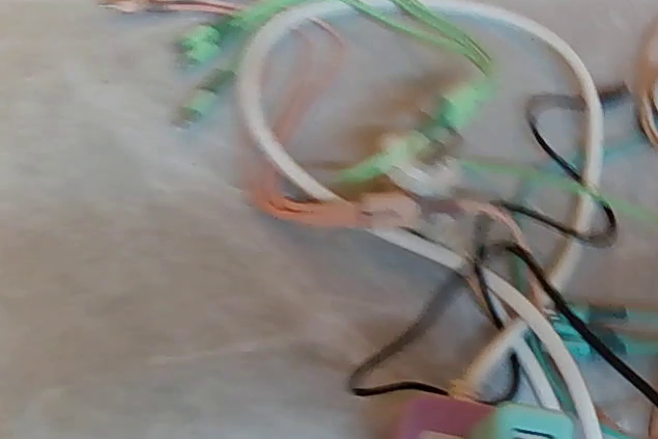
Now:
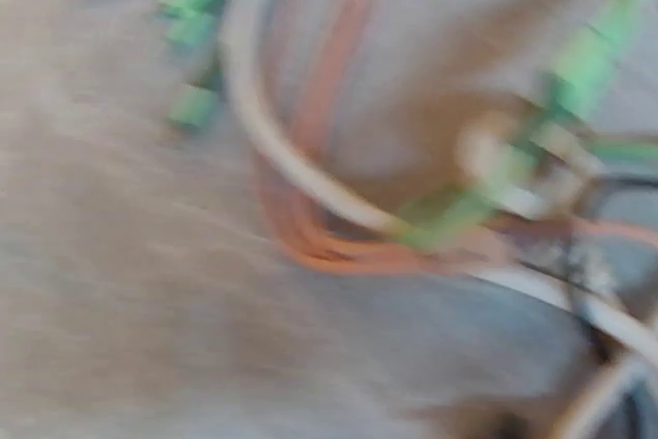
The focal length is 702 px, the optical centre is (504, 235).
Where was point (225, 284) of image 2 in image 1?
[202, 212]
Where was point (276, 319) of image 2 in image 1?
[237, 237]
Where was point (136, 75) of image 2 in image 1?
[148, 73]
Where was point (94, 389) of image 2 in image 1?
[87, 272]
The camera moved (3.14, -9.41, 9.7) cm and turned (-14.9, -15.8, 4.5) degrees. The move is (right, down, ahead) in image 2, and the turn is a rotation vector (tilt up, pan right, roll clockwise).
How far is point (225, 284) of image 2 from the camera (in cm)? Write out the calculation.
Match in image 1: (202, 212)
Lens distortion: too large to triangulate
Depth by eye ≈ 20.0 cm
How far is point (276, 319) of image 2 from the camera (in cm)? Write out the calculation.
Match in image 1: (237, 237)
Lens distortion: too large to triangulate
Depth by eye ≈ 19.8 cm
